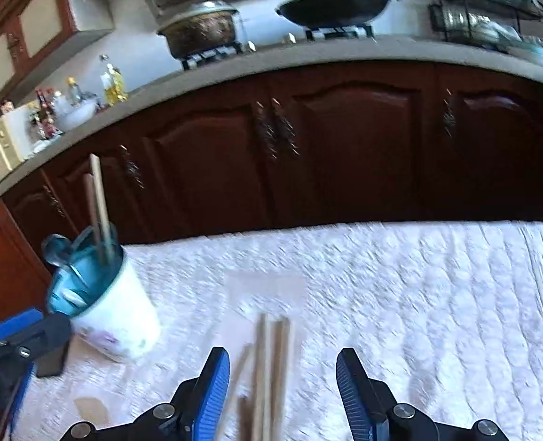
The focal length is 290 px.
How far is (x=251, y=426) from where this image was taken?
210 mm

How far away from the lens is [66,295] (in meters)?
0.288

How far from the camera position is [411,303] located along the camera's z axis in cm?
27.2

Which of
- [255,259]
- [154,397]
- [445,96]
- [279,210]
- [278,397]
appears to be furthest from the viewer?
[279,210]

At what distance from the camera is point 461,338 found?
0.227 metres

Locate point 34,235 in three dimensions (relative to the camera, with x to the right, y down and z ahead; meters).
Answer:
(-1.025, -0.006, 0.955)

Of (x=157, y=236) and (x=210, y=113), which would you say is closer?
(x=210, y=113)

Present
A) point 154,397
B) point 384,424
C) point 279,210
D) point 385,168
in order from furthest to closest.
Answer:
point 279,210, point 385,168, point 154,397, point 384,424

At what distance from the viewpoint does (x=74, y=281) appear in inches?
11.90

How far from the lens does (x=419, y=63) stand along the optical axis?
531 millimetres

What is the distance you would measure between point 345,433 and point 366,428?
0.174m

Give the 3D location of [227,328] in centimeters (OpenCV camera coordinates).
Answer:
(-5.1, 12.2, 31.3)

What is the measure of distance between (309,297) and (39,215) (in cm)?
113.6

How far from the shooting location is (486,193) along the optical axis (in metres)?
0.660

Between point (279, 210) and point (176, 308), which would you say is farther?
point (279, 210)

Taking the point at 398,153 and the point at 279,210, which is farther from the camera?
the point at 279,210

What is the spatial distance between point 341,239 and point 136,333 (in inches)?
10.37

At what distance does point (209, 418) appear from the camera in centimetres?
7.4

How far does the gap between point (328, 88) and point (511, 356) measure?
24.02 inches

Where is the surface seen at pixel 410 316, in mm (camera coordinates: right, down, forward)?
(145, 94, 265)

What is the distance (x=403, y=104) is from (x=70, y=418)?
0.843 meters

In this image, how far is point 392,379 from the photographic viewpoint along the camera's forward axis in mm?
219

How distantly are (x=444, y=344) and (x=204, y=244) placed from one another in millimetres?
311
